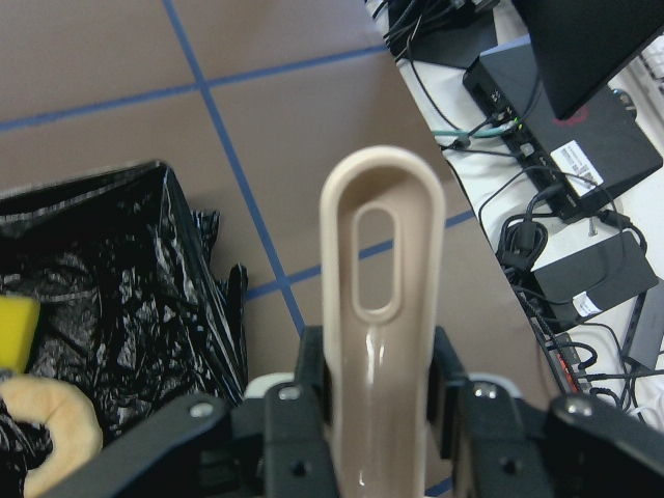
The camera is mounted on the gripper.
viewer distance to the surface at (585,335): 24.0 in
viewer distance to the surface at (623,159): 27.4 in
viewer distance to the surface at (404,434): 6.1 in
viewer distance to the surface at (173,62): 21.4 in
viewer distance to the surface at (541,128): 26.7 in
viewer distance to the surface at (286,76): 22.5 in
